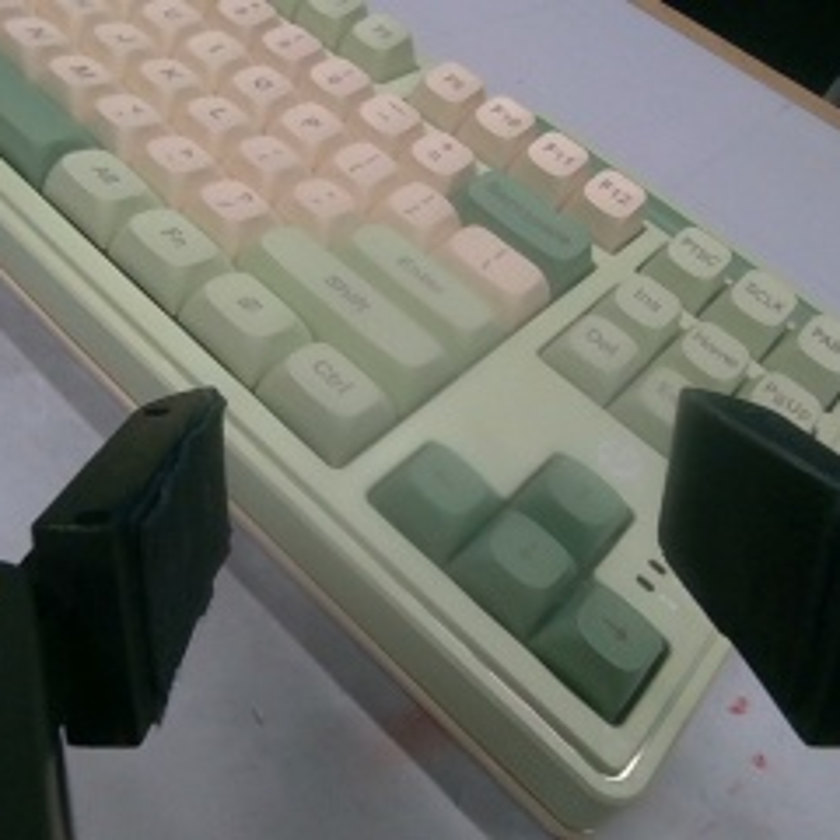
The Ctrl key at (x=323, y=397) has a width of 2.2 centimeters.
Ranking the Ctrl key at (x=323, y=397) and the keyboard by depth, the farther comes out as the keyboard.
